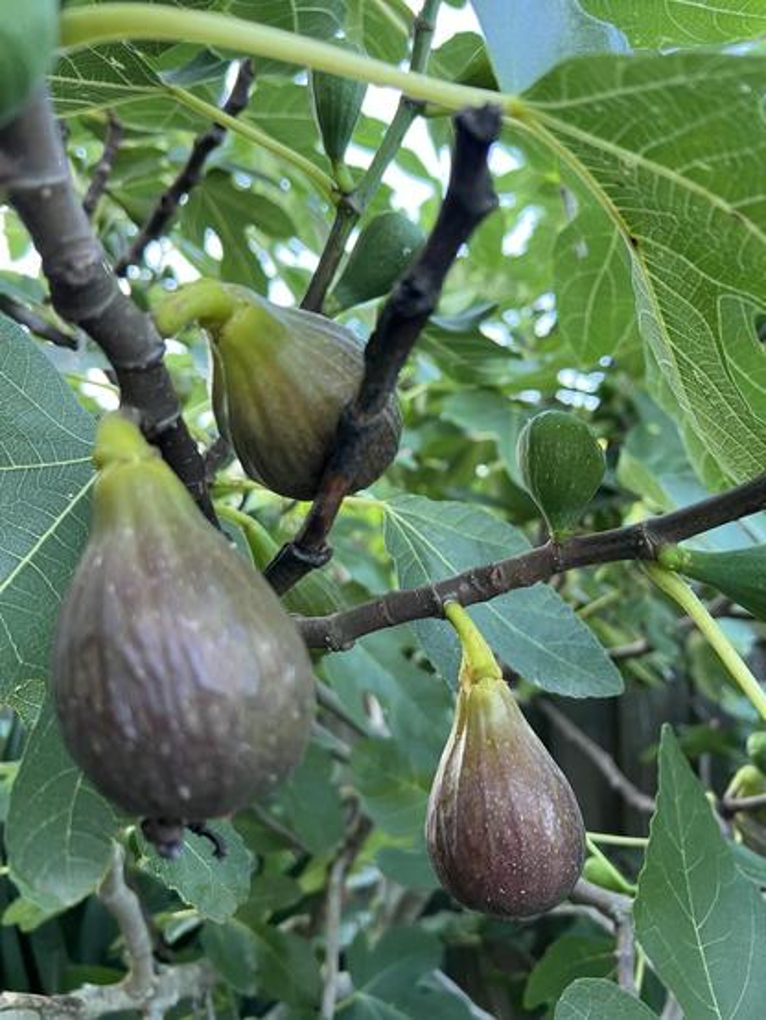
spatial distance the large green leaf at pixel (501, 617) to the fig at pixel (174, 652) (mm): 225
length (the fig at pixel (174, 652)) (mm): 76
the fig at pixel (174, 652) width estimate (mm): 46
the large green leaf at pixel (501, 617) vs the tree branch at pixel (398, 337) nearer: tree branch
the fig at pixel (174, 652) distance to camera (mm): 315
